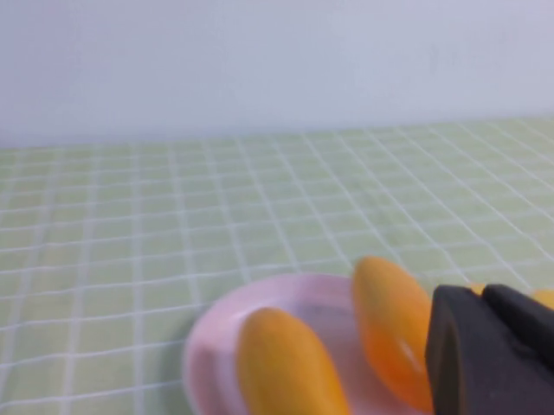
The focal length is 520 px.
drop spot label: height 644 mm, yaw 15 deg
Seen from the camera, which is farther off, the surface at (244, 261) or the pink plate @ (217, 345)?
=> surface at (244, 261)
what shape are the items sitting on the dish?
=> They're elongated and rounded, like stretched ovals.
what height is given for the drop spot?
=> The drop spot height is 644 mm.
How much depth separates the surface at (459, 351) from the surface at (376, 172) in cm? Digits only.
=> 53.8
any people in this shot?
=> no, none visible
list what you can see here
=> A pink plate, some orange objects, a table surface, a pale wall and a dark gripper-like part.
